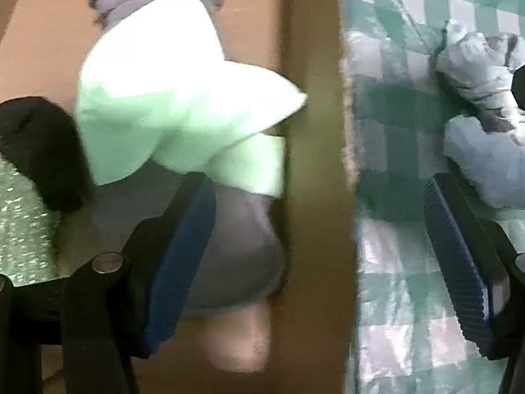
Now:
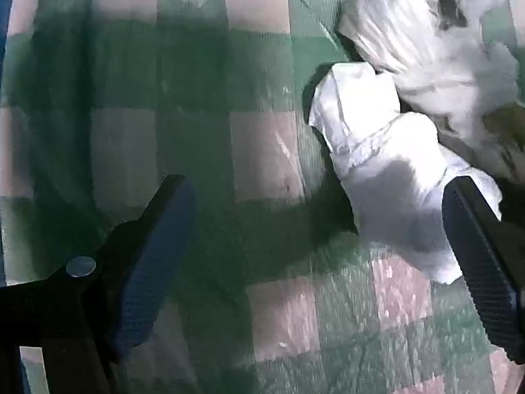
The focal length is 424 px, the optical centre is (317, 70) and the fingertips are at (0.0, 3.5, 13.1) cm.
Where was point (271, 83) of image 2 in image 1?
[430, 121]
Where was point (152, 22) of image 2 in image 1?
[380, 81]
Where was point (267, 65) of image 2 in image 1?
[431, 111]
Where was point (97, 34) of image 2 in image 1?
[356, 82]
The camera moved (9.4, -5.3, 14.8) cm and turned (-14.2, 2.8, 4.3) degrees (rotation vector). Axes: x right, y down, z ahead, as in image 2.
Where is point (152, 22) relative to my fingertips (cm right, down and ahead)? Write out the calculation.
Same point in image 1: (380, 81)
Lens distortion: small
With the camera's turn undone = (380, 81) rotated by (14.2, -2.8, -4.3) degrees = (357, -29)
Parallax in x = 357 − 152 = 205 px
Pixels from centre = 357 − 317 = 40 px
Depth = (focal length × move right − pixels from centre × move ahead) ÷ parallax = (424 × 9.4 − 40 × 14.8) ÷ 205 = (3985.6 − 592) ÷ 205 = 3393.6 ÷ 205 = 16.6 cm
Right of the camera ≈ -6.8 cm
Down from the camera ≈ -2.0 cm
From the fingertips = (right, down, depth) − fingertips = (-6.8, -2.0, 16.6) − (0.0, 3.5, 13.1) = (-6.8, -5.5, 3.5) cm
Is that point where the fingertips would close? no
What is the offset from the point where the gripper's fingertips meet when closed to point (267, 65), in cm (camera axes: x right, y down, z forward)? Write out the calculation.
Same point in image 1: (431, 111)
Lens distortion: small
With the camera's turn undone = (431, 111) rotated by (14.2, -2.8, -4.3) degrees = (409, -2)
Parallax in x = 409 − 267 = 142 px
Pixels from centre = 409 − 317 = 92 px
Depth = (focal length × move right − pixels from centre × move ahead) ÷ parallax = (424 × 9.4 − 92 × 14.8) ÷ 142 = (3985.6 − 1361.6) ÷ 142 = 2624 ÷ 142 = 18.5 cm
Right of the camera = (x − centre x) × depth ÷ focal length = (267 − 317) × 18.5 ÷ 424 = -2.2 cm
Down from the camera = (y − centre y) × depth ÷ focal length = (65 − 70) × 18.5 ÷ 424 = -0.2 cm
From the fingertips = (right, down, depth) − fingertips = (-2.2, -0.2, 18.5) − (0.0, 3.5, 13.1) = (-2.2, -3.7, 5.4) cm
Is that point where the fingertips would close? no
